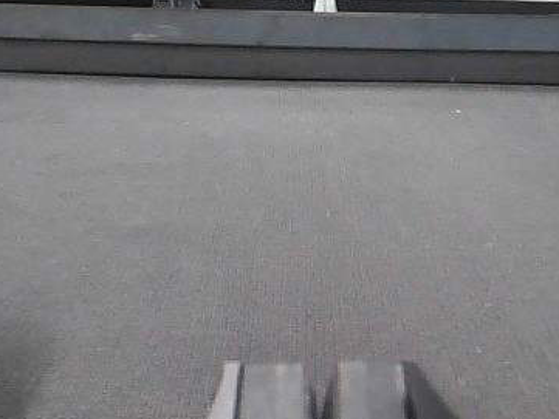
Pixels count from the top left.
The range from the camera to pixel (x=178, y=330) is 16.3 inches.
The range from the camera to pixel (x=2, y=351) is 15.6 inches.
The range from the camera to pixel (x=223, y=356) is 15.4 inches.
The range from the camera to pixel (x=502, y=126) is 30.5 inches.
